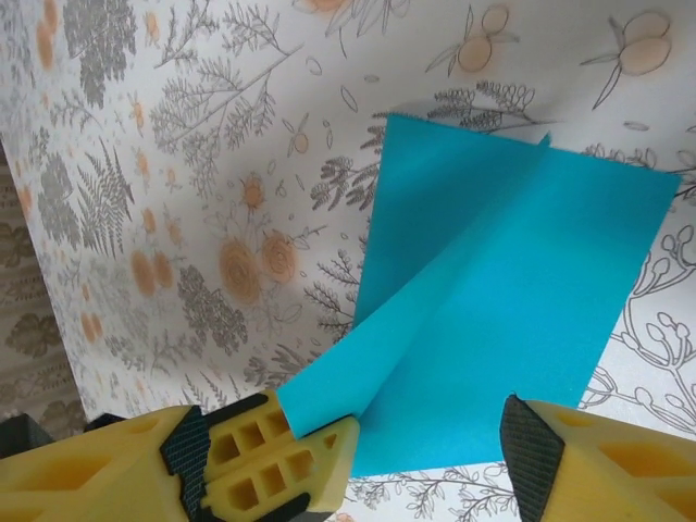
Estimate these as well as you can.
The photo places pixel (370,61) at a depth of 16.4 cm.
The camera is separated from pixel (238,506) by 15.4 cm.
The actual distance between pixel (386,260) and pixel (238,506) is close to 11.0 cm.
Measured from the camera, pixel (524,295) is 14.3 cm away.
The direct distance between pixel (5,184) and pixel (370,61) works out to 70.0 cm.
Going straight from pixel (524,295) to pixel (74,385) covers 75.1 cm.
